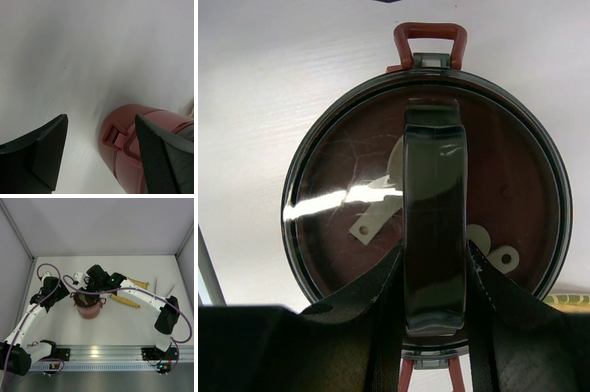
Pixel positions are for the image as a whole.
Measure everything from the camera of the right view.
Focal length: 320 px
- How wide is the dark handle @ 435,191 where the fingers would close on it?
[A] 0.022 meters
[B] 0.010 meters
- [A]
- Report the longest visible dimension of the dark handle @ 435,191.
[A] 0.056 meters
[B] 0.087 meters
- [B]
